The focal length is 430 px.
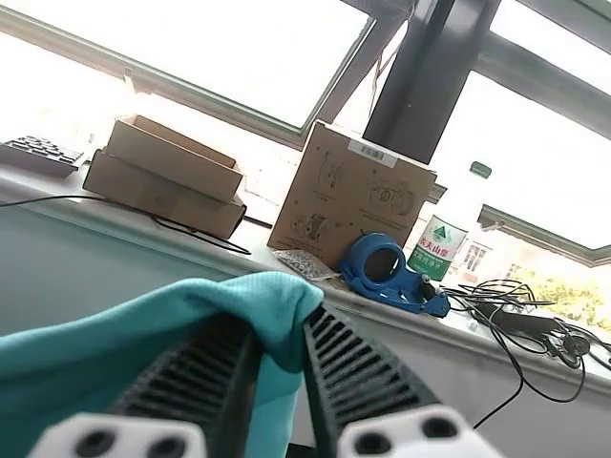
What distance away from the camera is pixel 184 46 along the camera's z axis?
0.825m

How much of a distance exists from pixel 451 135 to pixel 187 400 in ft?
3.065

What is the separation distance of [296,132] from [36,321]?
0.574m

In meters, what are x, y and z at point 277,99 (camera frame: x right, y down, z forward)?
(-0.048, -0.254, 0.895)

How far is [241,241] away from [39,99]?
0.502m

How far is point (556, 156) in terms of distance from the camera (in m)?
0.989

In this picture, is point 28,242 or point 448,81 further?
point 448,81

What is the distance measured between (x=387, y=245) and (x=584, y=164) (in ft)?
2.219

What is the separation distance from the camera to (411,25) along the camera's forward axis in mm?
721

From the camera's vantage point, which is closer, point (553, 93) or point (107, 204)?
point (107, 204)

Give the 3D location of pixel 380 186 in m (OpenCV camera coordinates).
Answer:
(0.121, -0.055, 0.654)

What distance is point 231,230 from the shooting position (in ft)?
1.935

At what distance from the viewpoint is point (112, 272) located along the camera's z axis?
21.71 inches

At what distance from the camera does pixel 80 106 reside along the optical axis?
32.21 inches

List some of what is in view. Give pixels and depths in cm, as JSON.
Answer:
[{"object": "blue tape dispenser", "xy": [387, 272], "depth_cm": 66.9}, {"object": "green can", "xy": [439, 248], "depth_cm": 73.7}]

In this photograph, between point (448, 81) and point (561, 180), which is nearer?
point (448, 81)

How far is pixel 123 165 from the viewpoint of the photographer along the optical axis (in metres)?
0.543

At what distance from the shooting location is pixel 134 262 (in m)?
0.553
